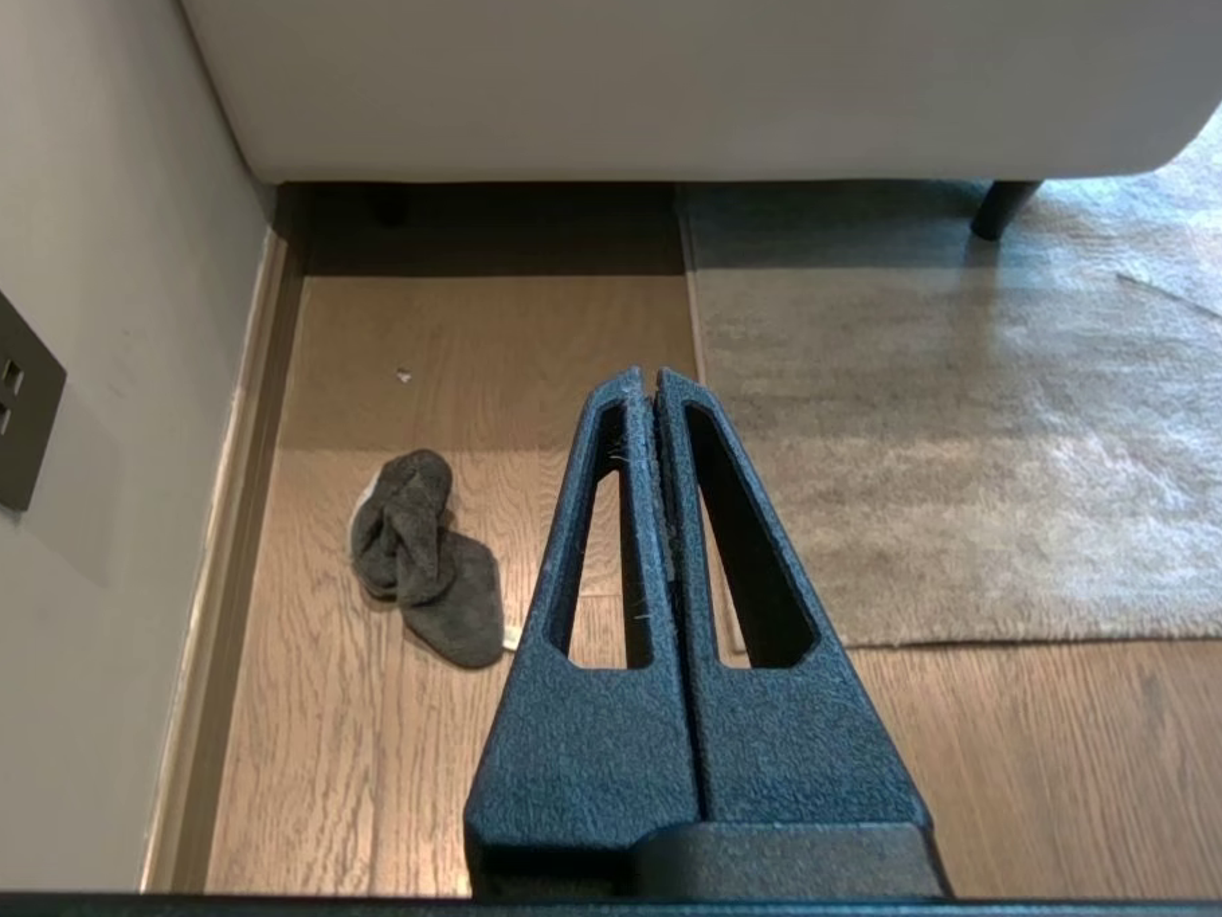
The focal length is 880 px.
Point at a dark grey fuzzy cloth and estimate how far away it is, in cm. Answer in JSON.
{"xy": [427, 569], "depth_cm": 69.1}
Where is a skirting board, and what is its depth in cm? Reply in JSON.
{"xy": [181, 821], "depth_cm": 60.5}
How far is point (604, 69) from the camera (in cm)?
68.1
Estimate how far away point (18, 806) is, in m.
0.438
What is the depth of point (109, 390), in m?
0.526
